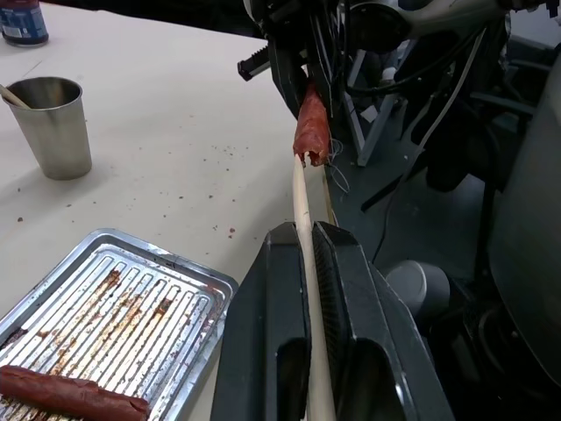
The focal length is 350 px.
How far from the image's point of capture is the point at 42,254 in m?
0.28

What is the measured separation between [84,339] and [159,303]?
0.179ft

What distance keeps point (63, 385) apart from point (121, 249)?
0.401 feet

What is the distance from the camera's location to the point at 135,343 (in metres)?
0.24

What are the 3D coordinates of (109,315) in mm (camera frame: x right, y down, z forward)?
(-127, 76, 253)

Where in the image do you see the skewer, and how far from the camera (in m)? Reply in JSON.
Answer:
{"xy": [301, 206], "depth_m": 0.113}

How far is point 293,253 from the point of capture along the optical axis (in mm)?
75

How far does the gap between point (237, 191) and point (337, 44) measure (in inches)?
8.45

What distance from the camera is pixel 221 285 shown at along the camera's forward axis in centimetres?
28.7

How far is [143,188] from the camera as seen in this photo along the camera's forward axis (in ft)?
1.19

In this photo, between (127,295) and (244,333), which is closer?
(244,333)

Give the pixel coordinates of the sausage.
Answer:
(310, 132)

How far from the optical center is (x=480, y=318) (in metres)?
0.38

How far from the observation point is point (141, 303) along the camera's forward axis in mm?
263

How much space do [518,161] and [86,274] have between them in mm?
379

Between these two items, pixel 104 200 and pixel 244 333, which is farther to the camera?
pixel 104 200

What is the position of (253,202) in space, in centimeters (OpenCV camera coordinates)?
(-3.0, -1.1, 37.3)

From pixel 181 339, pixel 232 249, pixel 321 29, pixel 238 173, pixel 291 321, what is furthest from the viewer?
pixel 238 173

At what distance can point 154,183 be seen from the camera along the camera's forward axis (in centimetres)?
37.0
